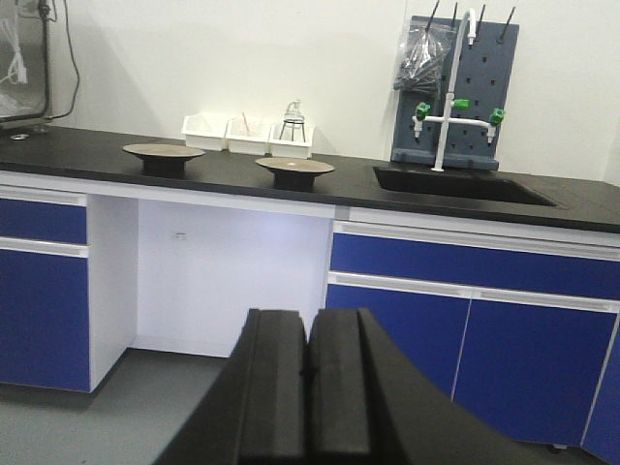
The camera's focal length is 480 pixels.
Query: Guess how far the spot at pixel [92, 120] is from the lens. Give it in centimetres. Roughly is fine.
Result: It's roughly 200 cm from the lens.
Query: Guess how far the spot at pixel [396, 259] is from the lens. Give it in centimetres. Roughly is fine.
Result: It's roughly 130 cm from the lens.
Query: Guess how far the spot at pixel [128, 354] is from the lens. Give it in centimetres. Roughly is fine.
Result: It's roughly 180 cm from the lens.
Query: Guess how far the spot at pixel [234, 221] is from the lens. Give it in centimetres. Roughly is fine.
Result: It's roughly 168 cm from the lens.
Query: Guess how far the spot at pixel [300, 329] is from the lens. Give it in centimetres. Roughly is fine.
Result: It's roughly 10 cm from the lens.
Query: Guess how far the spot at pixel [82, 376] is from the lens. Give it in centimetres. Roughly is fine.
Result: It's roughly 145 cm from the lens.
